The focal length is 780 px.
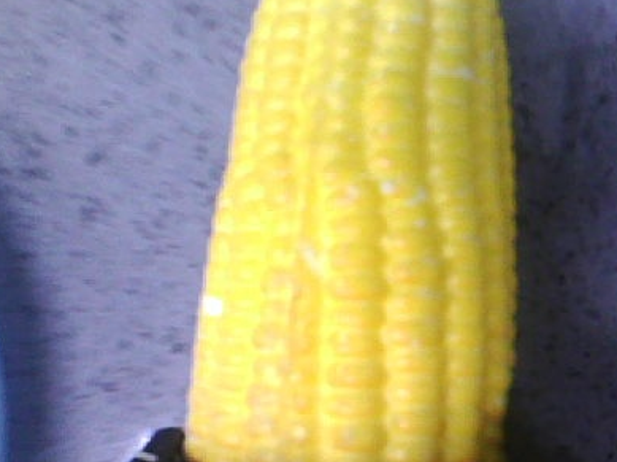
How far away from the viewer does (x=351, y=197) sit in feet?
0.323

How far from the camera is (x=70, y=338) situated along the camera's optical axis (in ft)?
0.586

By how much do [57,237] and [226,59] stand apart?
5.6 centimetres

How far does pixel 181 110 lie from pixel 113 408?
68 mm

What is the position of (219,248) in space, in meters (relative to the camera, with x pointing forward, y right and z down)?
(0.108, -0.012, 0.002)

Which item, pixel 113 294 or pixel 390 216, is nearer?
pixel 390 216

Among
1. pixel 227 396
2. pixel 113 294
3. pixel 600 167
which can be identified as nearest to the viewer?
pixel 227 396

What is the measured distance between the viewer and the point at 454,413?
3.80 inches

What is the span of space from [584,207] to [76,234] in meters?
0.111

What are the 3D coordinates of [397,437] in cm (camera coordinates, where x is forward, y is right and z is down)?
(9.3, 1.1, 2.5)

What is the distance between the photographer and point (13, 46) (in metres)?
0.193

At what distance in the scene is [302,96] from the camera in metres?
0.109

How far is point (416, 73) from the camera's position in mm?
108

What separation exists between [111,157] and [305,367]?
0.104 m

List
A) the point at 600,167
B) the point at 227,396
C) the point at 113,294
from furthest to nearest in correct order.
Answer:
the point at 113,294
the point at 600,167
the point at 227,396

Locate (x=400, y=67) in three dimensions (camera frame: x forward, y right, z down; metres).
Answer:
(0.107, 0.013, -0.022)

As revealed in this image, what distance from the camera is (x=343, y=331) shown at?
9.4cm

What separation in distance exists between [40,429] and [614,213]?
0.132 meters

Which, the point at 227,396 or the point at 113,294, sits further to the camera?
the point at 113,294

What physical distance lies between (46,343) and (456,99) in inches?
4.58

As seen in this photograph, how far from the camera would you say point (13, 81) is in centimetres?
19.2

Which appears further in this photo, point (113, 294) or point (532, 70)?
point (113, 294)

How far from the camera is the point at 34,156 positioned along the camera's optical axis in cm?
18.8
